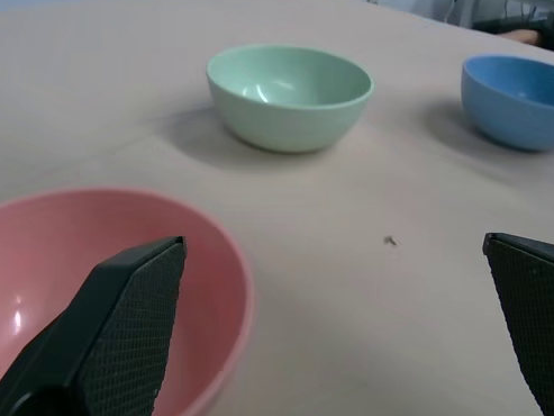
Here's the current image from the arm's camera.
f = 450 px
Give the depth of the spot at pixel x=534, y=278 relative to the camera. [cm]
8.1 centimeters or so.
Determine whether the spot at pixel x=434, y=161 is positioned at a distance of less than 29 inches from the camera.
Yes.
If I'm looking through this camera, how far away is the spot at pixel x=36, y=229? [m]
The depth is 0.203 meters.
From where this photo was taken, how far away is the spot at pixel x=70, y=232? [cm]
Its depth is about 20.8 centimeters.
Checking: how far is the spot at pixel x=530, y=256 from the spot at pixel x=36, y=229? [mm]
roughly 198 millimeters
